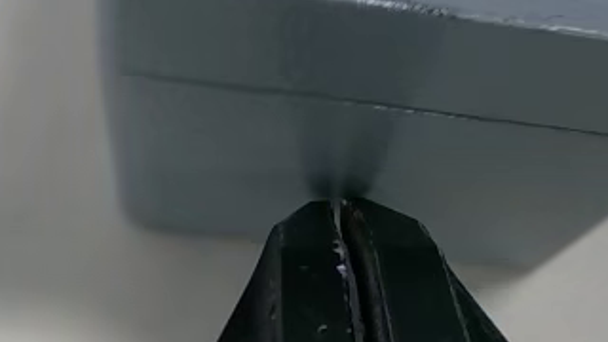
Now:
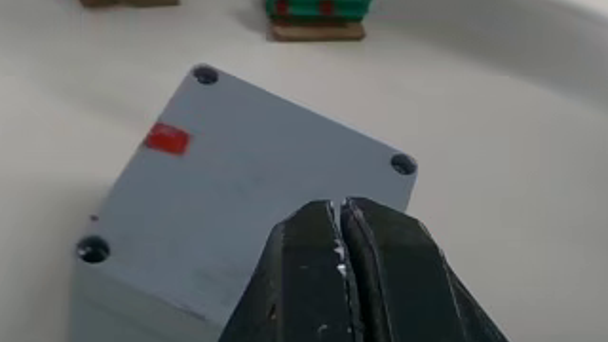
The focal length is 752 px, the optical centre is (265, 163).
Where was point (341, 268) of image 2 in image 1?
on the gripper
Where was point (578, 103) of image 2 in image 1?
out of view
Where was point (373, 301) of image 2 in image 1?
on the gripper
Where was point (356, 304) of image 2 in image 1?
on the gripper
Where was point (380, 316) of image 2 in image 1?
on the gripper
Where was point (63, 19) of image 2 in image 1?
out of view
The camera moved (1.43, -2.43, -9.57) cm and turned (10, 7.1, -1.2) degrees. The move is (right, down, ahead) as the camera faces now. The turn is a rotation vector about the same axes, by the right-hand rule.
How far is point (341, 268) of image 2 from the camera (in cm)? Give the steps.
In image 1: it moves with the camera, so can't triangulate
Depth ≈ 7.4 cm
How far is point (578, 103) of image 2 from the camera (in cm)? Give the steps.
In image 1: out of view, so can't triangulate
Depth ≈ 32.3 cm
